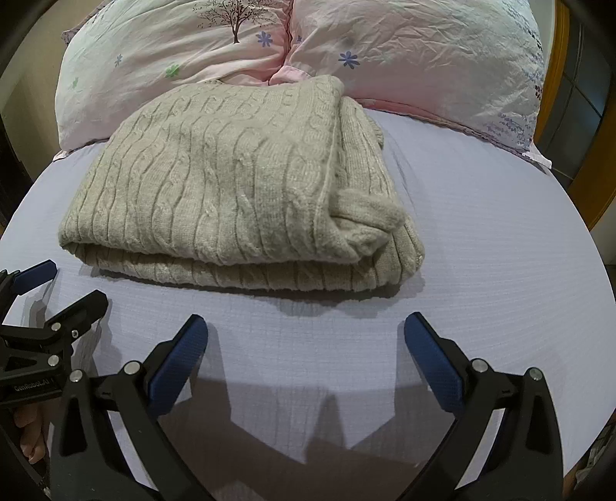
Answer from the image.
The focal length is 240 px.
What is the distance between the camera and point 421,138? around 239 millimetres
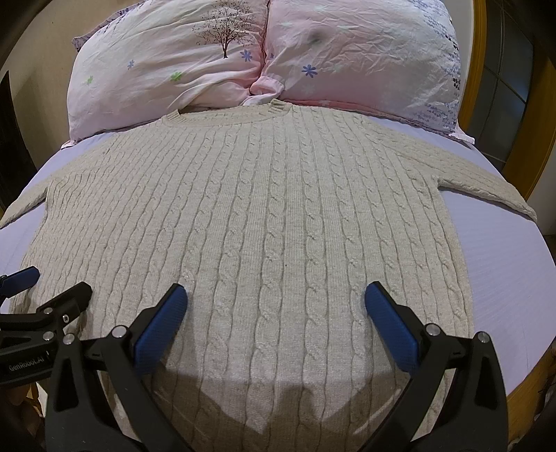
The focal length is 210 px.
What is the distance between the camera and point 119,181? around 186 millimetres
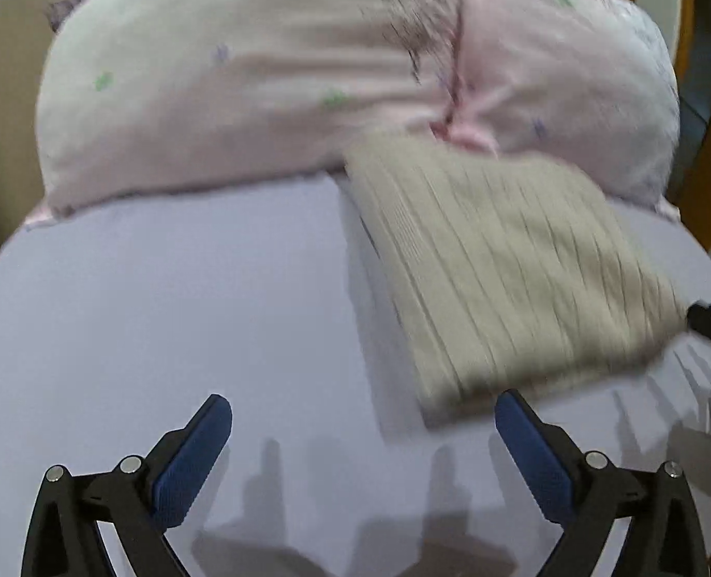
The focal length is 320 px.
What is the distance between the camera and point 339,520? around 112 millimetres
